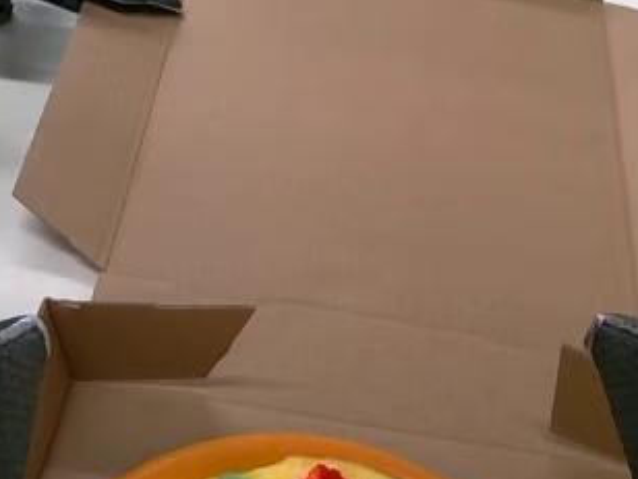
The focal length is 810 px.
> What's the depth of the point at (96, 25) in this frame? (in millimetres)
370 millimetres.
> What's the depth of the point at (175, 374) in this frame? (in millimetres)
280 millimetres.
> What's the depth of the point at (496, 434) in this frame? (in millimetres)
290 millimetres.
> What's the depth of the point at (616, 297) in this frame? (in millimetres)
341 millimetres.
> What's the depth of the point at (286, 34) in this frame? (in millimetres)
419 millimetres.
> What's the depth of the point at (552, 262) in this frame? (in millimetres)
348 millimetres.
